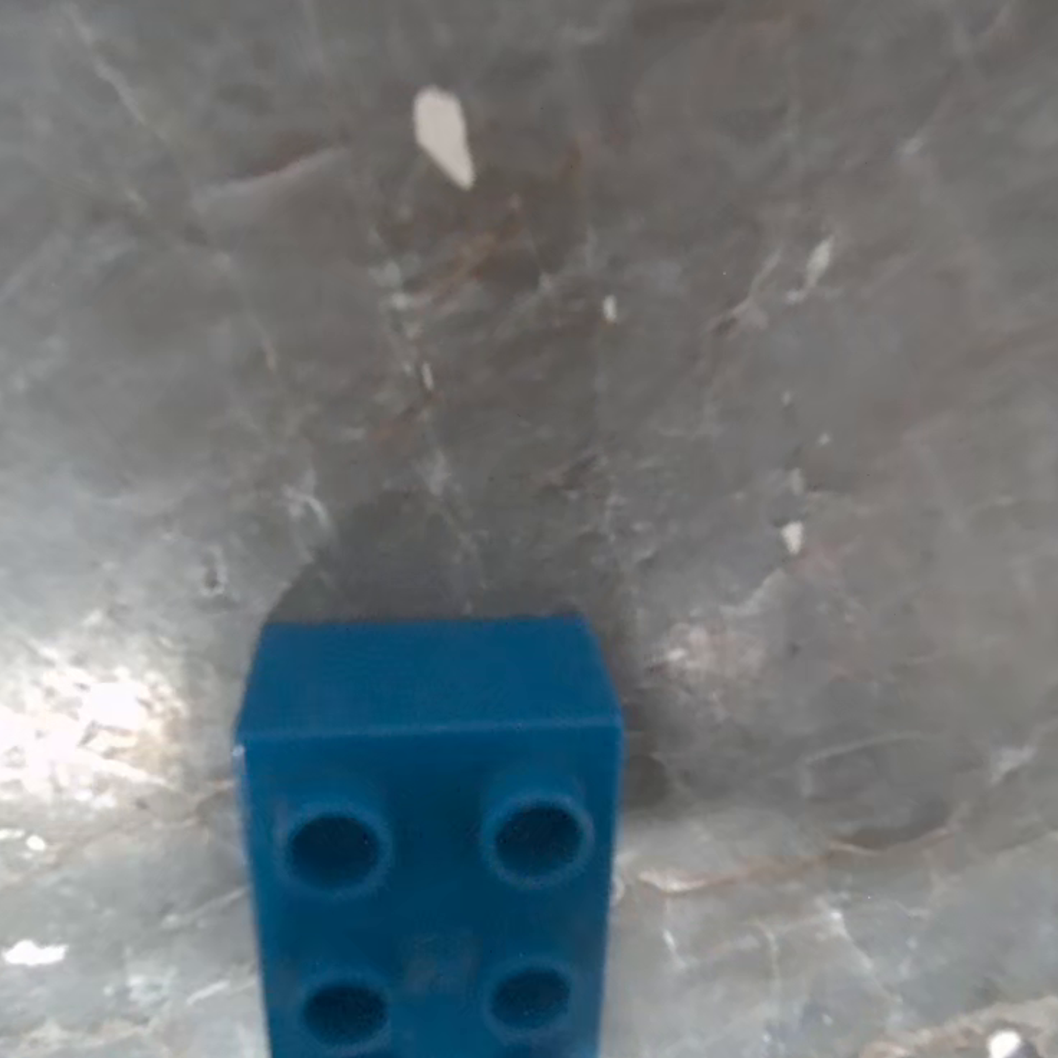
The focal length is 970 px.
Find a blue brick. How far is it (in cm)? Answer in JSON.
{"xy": [430, 742], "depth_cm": 7.8}
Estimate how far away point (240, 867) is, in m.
0.10
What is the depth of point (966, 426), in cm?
9.4
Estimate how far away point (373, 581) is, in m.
0.09
